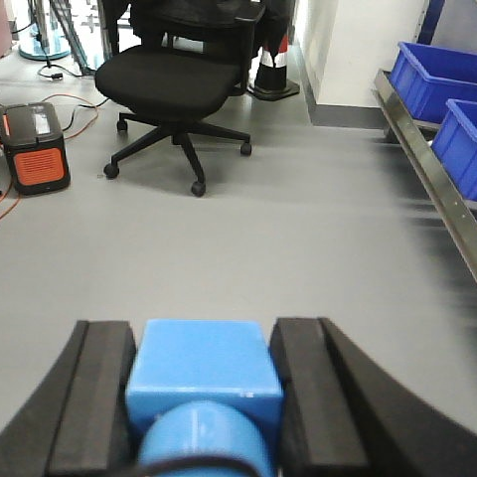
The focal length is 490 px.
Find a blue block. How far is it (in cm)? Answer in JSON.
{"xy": [191, 360], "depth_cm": 9.9}
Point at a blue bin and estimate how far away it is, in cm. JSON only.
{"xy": [475, 144], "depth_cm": 139.0}
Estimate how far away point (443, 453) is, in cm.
6.7
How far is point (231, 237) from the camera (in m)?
1.777
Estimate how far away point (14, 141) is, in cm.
177.3
